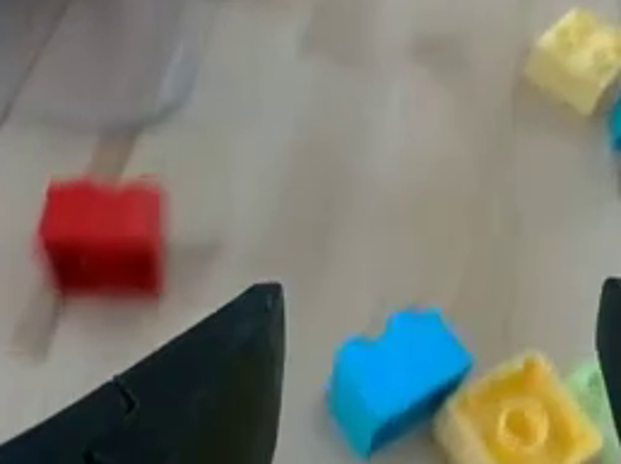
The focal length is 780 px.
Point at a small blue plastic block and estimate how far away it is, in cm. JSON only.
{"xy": [395, 383], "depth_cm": 19.7}
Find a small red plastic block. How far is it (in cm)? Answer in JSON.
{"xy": [102, 239], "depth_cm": 20.6}
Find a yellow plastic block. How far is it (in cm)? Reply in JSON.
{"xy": [521, 436], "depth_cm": 20.8}
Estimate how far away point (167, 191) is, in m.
0.25
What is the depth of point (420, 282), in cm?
25.0
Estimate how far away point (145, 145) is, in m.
0.26
